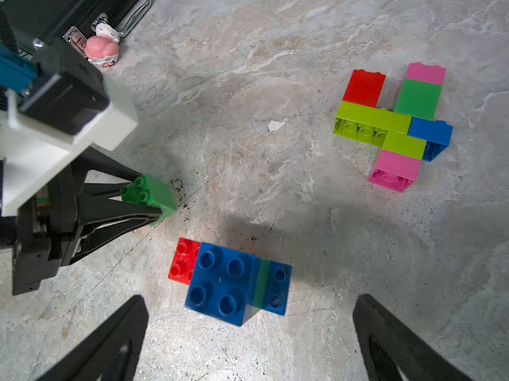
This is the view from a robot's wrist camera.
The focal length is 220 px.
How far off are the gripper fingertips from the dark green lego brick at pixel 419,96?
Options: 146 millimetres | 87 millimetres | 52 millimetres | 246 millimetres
246 millimetres

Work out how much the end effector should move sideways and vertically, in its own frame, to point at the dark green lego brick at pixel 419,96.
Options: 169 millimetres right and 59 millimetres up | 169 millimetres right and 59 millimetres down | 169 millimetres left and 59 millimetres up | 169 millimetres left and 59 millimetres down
169 millimetres right and 59 millimetres up

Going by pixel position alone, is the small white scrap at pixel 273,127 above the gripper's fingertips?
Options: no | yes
yes

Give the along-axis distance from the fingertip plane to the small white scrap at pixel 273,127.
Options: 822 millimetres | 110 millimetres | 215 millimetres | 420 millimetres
215 millimetres

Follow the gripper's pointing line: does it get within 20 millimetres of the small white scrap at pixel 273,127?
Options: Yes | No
No

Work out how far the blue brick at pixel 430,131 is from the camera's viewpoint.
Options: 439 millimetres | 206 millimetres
206 millimetres

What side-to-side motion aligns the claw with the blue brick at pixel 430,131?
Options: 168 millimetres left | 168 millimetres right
168 millimetres right

